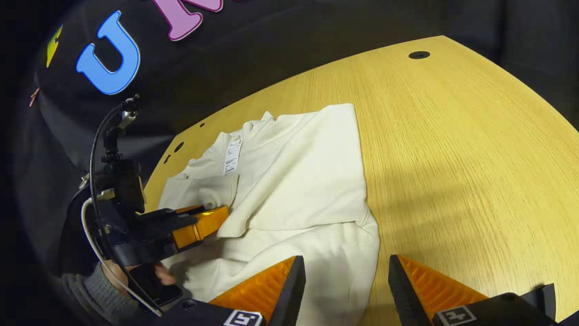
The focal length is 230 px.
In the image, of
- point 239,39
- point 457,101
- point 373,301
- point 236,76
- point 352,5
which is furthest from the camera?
point 236,76

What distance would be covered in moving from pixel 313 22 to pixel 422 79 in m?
0.35

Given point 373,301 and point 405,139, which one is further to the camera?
point 405,139

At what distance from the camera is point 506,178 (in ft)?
0.51

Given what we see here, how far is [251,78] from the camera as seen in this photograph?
0.68 m

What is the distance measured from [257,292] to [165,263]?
14.96 inches

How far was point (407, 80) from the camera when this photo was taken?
37.7cm

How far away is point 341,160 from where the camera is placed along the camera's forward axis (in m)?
0.30

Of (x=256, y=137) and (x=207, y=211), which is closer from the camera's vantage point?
(x=207, y=211)

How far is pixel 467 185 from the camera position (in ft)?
0.59

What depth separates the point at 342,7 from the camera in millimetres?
441

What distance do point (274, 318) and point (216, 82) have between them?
2.475 feet

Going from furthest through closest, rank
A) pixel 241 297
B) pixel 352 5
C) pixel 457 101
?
pixel 352 5, pixel 457 101, pixel 241 297

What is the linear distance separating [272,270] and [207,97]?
758mm

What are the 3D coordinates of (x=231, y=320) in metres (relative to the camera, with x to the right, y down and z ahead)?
(-0.029, 0.073, 0.068)

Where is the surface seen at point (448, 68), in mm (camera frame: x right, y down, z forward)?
(318, -231, 336)

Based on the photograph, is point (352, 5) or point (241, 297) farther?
point (352, 5)

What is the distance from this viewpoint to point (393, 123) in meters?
0.31

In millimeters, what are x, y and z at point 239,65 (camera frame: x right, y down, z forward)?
(-174, -341, 627)

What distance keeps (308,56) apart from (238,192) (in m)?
0.50

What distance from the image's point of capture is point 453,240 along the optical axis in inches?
6.11

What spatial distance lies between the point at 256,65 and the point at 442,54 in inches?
21.07

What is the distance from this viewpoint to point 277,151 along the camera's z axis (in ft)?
1.33
